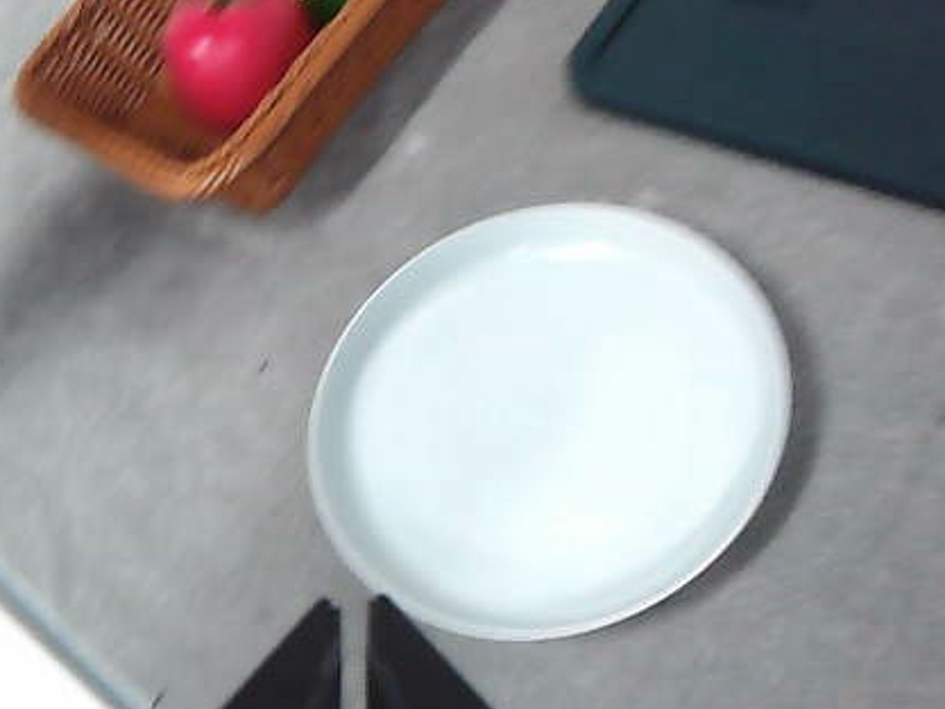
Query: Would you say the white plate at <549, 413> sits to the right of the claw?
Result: yes
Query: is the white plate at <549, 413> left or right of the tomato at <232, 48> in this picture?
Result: right
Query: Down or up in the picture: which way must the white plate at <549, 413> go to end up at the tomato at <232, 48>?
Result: up
